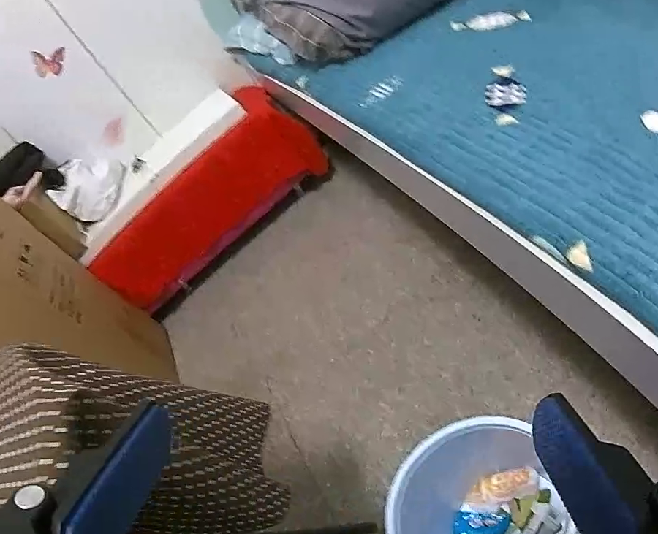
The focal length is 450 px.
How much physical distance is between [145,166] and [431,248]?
938 mm

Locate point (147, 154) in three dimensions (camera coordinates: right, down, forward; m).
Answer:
(-0.628, -0.387, 1.435)

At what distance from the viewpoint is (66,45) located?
1.17m

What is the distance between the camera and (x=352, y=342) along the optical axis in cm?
104.9

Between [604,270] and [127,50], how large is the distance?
1.50 m

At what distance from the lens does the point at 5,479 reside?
227 millimetres

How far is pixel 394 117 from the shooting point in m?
0.74

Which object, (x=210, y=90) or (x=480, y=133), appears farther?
(x=210, y=90)

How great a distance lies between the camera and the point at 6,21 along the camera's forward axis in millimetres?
1019

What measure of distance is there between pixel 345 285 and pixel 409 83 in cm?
55.7

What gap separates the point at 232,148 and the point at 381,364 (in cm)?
74.4

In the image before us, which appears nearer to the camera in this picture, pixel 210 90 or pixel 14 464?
pixel 14 464

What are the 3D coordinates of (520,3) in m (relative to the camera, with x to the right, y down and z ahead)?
(0.402, -0.568, 0.781)

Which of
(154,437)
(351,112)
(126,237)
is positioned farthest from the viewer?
(126,237)

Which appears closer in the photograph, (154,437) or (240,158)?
(154,437)

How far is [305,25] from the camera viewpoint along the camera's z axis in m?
0.89

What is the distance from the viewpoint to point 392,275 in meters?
1.10

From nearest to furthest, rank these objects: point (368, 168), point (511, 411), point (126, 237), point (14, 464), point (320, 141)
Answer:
1. point (14, 464)
2. point (511, 411)
3. point (126, 237)
4. point (368, 168)
5. point (320, 141)

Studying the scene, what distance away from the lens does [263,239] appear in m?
1.46

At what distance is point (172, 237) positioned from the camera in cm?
132.6

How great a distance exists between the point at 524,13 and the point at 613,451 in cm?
93.6

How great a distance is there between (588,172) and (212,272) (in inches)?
49.69

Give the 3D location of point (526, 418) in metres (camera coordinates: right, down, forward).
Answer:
(0.360, 0.279, 0.740)
